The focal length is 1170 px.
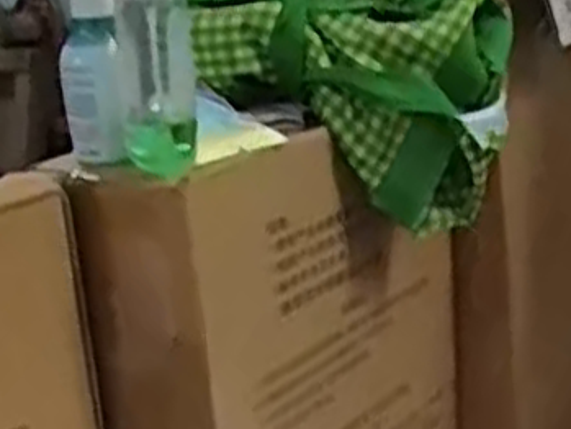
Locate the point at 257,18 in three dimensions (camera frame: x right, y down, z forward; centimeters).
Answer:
(-1.6, -11.3, 67.6)

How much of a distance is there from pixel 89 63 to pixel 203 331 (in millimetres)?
149

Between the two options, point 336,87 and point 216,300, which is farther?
point 336,87

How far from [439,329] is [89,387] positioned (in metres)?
0.282

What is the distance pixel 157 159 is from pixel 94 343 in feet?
0.328

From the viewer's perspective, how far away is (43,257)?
576 mm

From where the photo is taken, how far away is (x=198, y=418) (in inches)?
23.03

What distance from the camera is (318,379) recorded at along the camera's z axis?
66.5 cm

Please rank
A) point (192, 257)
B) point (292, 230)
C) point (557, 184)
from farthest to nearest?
1. point (557, 184)
2. point (292, 230)
3. point (192, 257)

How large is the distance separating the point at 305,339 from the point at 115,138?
0.508 feet

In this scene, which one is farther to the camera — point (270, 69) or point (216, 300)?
point (270, 69)

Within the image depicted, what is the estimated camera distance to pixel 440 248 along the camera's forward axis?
78.2cm

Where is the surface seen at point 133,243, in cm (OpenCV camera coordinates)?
(-7.7, 1.5, 59.1)

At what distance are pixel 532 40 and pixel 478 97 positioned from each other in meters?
0.146

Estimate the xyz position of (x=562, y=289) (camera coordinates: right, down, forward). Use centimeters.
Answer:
(19.4, 5.2, 83.4)

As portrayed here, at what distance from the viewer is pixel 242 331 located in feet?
1.985

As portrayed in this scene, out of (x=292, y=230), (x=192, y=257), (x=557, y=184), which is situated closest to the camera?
(x=192, y=257)

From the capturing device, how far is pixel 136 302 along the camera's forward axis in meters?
0.595

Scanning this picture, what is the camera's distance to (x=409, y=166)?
2.148ft

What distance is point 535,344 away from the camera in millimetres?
808

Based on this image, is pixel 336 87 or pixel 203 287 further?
pixel 336 87

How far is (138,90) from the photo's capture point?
0.610 m

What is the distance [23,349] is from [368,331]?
0.764ft
